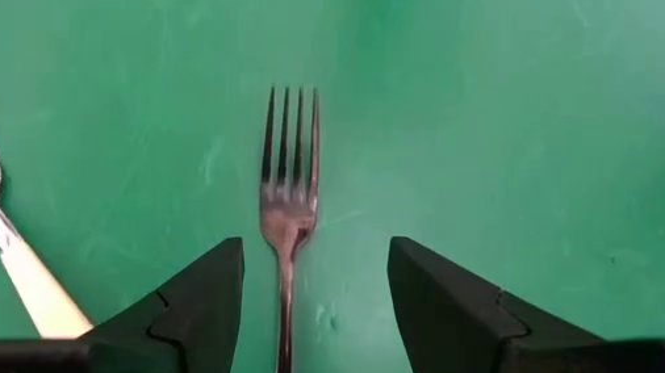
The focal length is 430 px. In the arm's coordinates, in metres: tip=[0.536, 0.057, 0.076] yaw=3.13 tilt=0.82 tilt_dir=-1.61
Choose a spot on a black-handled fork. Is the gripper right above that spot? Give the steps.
Black-handled fork: at (288, 214)
Going straight down, the gripper lands at: (292, 306)
Error right in the image ~ -0.001 m
Error up in the image ~ 0.038 m
Image right, in the arm's axes = (cos(yaw), sin(yaw)) = (cos(3.13), sin(3.13)) = (-1.000, 0.012)
Image up, in the arm's axes = (-sin(yaw), cos(yaw)) = (-0.012, -1.000)
Move = error right * image right + error up * image up = -0.001 * (-1.000, 0.012) + 0.038 * (-0.012, -1.000) = (0.001, -0.038) m
Target = tip + move = (0.536, 0.057) + (0.001, -0.038) = (0.537, 0.019) m
Length of the move = sqrt(0.001**2 + (-0.038)**2) = 0.038 m
Lined up (within 0.02 m)? 0.038 >= 0.02, so no
